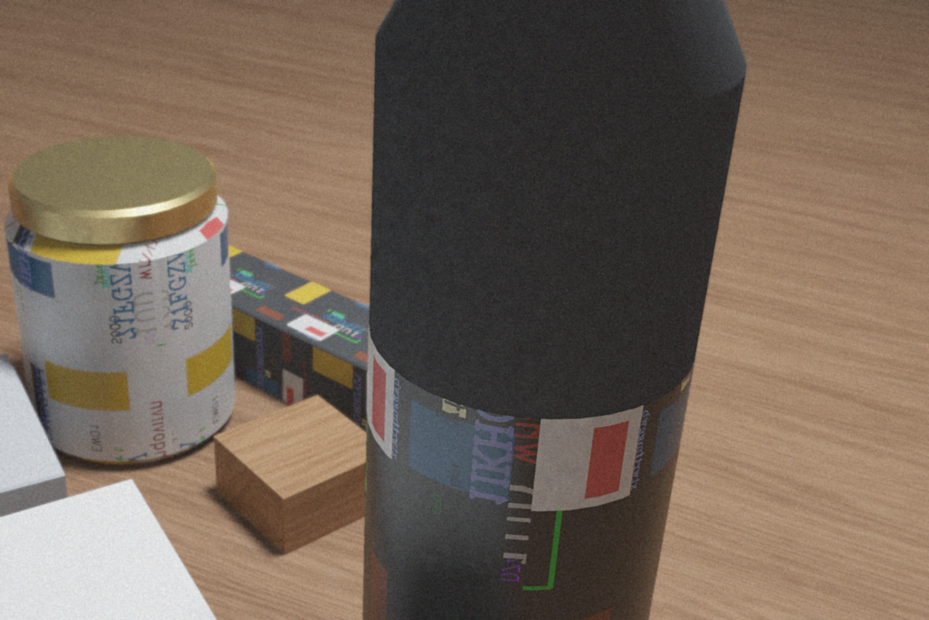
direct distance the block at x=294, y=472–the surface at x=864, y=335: 34.1cm
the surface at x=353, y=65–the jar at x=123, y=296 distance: 57.6cm
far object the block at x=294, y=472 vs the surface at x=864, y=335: the surface at x=864, y=335
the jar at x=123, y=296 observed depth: 46.4cm
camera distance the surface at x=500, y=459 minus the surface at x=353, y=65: -71.3cm
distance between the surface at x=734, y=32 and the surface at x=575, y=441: 10.3cm
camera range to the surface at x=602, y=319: 27.1cm
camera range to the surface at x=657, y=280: 27.2cm
